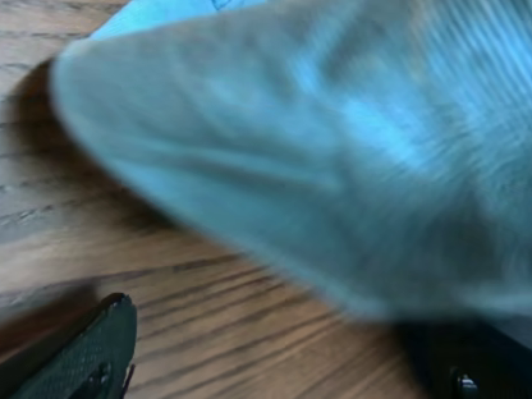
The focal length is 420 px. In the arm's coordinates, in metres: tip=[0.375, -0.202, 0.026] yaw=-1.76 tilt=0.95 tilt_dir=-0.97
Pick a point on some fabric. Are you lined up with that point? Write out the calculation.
Fabric: pixel (411, 129)
Spot straight below the gripper: (190, 298)
Error right in the image ≈ -0.003 m
Error up in the image ≈ 0.037 m
Image right, in the arm's axes = (cos(yaw), sin(yaw)) = (cos(-1.76), sin(-1.76)) = (-0.188, -0.982)
Image up, in the arm's axes = (-sin(yaw), cos(yaw)) = (0.982, -0.188)
Move = error right × image right + error up × image up = -0.003 × (-0.188, -0.982) + 0.037 × (0.982, -0.188) = (0.037, -0.004) m
New position = tip + move = (0.375, -0.202) + (0.037, -0.004) = (0.412, -0.206) m
Length of the move = √(0.037² + (-0.004)²) = 0.037 m
Lined up (within 0.02 m)? 0.037 ≥ 0.02, so no
